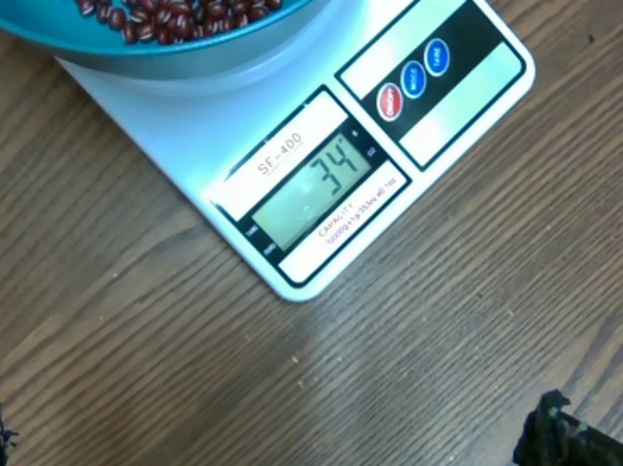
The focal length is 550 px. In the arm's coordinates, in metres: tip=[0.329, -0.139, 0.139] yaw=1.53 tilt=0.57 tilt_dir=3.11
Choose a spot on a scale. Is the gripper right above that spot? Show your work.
Scale: at (304, 140)
Where the gripper would land: (270, 357)
Error right in the image: about 0.013 m
Error up in the image: about 0.090 m
Image right, in the arm's axes = (cos(yaw), sin(yaw)) = (cos(1.53), sin(1.53)) = (0.041, 0.999)
Image up, in the arm's axes = (-sin(yaw), cos(yaw)) = (-0.999, 0.041)
Move = error right * image right + error up * image up = 0.013 * (0.041, 0.999) + 0.090 * (-0.999, 0.041) = (-0.089, 0.017) m
Target = tip + move = (0.329, -0.139) + (-0.089, 0.017) = (0.240, -0.122) m
Distance to move = sqrt((-0.089)^2 + 0.017^2) = 0.091 m
Lined up (within 0.02 m)? 0.091 >= 0.02, so no
